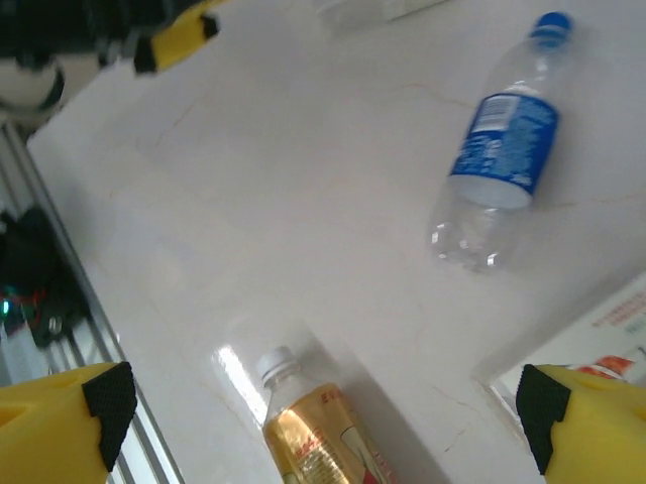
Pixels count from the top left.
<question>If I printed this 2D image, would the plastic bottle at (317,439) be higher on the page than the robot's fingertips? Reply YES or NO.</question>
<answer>NO</answer>
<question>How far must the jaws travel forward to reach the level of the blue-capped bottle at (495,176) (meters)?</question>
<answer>0.209 m</answer>
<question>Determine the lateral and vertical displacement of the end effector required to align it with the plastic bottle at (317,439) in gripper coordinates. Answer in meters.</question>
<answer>0.005 m to the left, 0.156 m down</answer>
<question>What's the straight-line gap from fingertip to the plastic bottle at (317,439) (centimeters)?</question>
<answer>18.6 cm</answer>
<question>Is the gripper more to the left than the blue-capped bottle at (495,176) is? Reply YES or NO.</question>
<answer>YES</answer>
